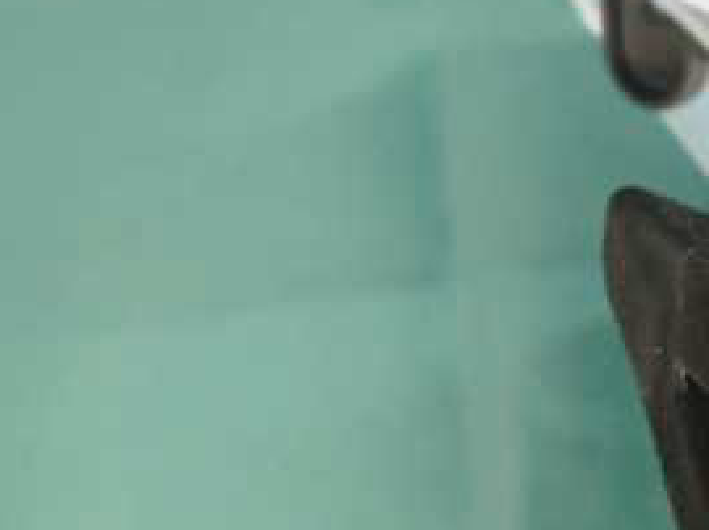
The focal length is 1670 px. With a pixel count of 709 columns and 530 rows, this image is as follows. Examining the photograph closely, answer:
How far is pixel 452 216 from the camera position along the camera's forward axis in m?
0.428

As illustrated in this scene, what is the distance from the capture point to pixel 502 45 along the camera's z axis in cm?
41.2

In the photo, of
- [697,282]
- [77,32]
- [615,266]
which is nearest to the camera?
[697,282]

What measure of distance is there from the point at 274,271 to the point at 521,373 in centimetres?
7.2

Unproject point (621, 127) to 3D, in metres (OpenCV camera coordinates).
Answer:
(0.067, -0.035, 0.423)

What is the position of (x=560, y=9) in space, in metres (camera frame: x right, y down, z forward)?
(0.050, -0.063, 0.409)

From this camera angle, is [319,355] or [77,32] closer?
[77,32]

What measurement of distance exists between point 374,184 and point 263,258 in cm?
3.4

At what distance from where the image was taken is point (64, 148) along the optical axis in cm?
41.0

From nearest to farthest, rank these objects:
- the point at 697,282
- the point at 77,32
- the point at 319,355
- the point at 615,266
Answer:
the point at 697,282 < the point at 615,266 < the point at 77,32 < the point at 319,355

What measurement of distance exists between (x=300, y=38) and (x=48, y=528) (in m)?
0.151

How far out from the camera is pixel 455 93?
0.415 m

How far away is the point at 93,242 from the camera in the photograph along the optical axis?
0.420 metres

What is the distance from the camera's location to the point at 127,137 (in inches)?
16.16

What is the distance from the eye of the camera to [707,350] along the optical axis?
0.142 meters

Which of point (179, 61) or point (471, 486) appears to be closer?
point (179, 61)

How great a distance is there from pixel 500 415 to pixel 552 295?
3.7 centimetres

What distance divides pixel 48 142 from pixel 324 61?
7.1 cm

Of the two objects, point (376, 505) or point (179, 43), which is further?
point (376, 505)

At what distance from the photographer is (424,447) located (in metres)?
0.453

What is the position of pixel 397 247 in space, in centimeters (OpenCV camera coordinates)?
(1.1, -0.4, 43.0)

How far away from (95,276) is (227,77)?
0.205 ft

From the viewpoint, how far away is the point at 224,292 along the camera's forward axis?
42.9 cm
